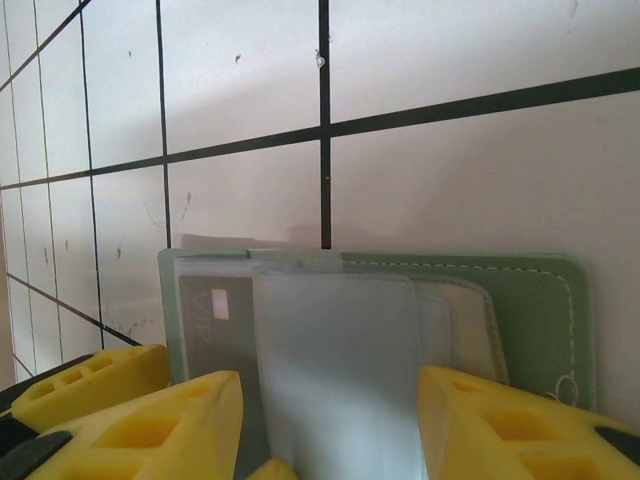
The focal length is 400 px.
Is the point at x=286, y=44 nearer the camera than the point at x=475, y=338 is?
No
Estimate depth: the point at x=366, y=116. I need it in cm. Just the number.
10.7
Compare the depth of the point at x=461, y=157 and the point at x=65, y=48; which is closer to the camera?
point at x=461, y=157
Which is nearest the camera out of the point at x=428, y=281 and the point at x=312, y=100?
point at x=428, y=281
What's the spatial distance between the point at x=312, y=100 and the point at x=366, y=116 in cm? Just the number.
2.1
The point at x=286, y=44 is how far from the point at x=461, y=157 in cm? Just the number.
7.0
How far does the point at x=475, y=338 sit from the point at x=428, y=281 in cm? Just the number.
1.6
